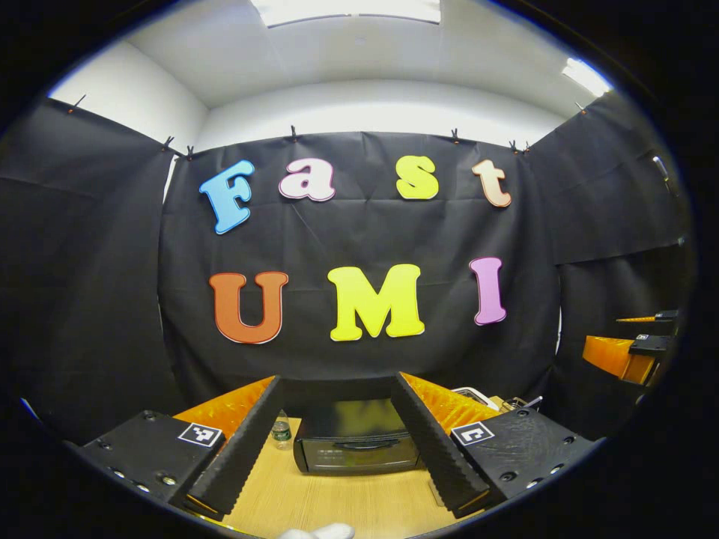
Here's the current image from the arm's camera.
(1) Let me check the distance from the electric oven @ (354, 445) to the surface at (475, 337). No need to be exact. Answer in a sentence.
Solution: The vector from the electric oven @ (354, 445) to the surface at (475, 337) has a length of 26 inches.
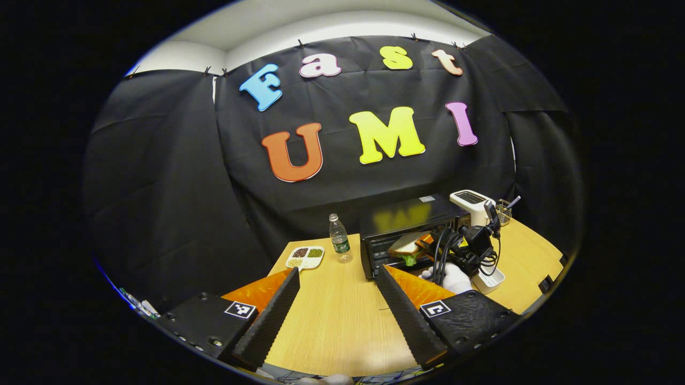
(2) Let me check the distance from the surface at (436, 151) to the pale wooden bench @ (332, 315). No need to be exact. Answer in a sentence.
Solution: The vector from the surface at (436, 151) to the pale wooden bench @ (332, 315) has a length of 35 inches.
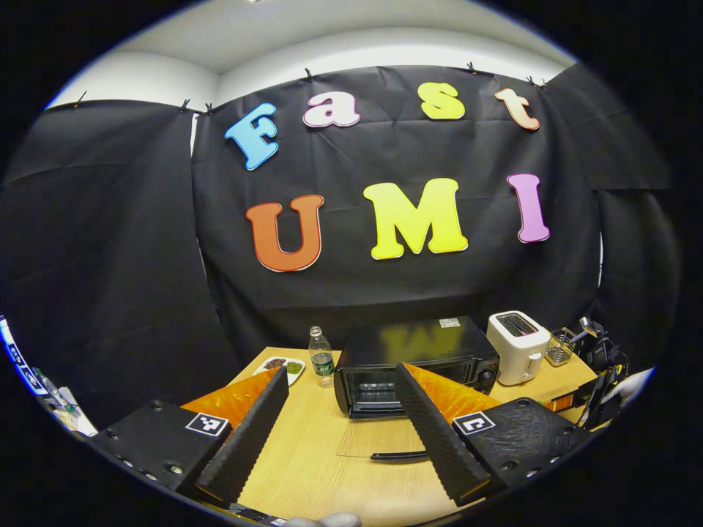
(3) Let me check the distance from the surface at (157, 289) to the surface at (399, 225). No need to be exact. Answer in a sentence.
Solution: The vector from the surface at (157, 289) to the surface at (399, 225) has a length of 35 inches.
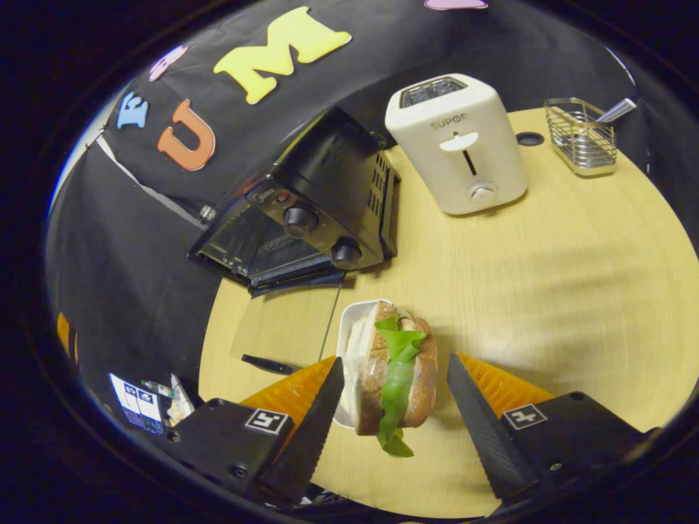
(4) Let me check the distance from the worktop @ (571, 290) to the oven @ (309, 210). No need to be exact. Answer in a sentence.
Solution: The vector from the worktop @ (571, 290) to the oven @ (309, 210) has a length of 11 inches.
